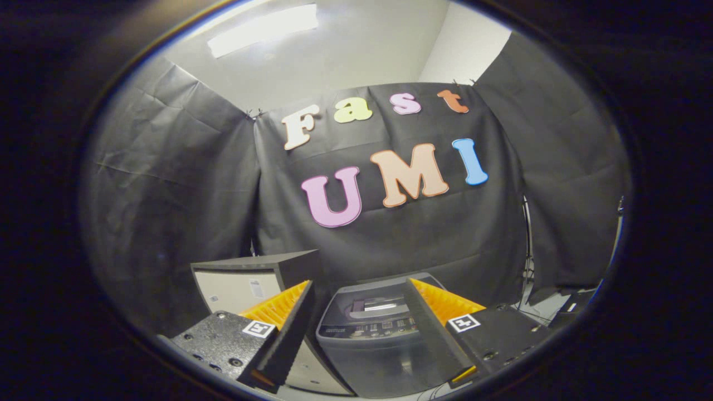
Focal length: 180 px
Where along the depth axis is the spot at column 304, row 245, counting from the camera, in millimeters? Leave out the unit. 854
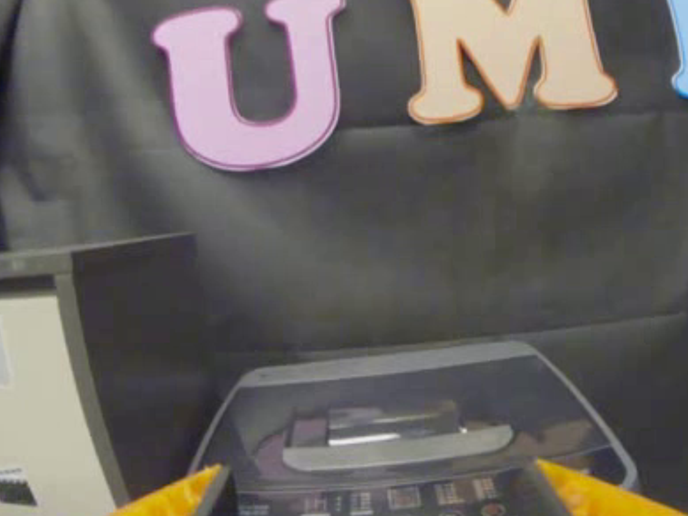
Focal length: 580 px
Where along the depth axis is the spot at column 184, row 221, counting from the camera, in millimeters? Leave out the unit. 851
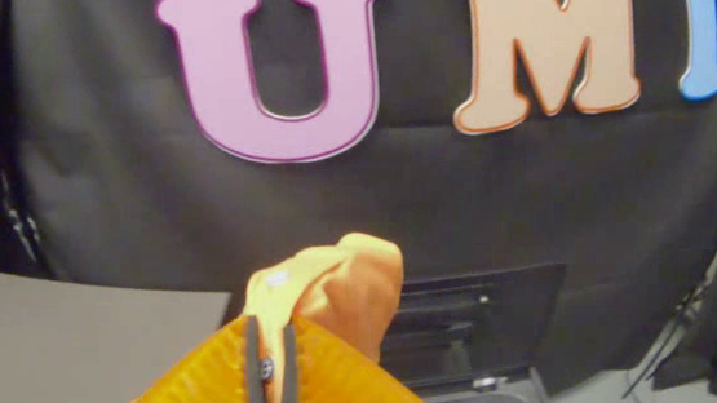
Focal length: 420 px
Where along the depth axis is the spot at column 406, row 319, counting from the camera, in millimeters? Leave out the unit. 451
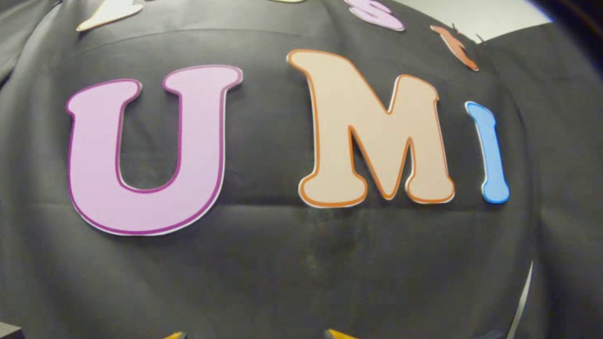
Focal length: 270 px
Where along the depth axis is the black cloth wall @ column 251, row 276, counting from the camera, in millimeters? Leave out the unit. 328
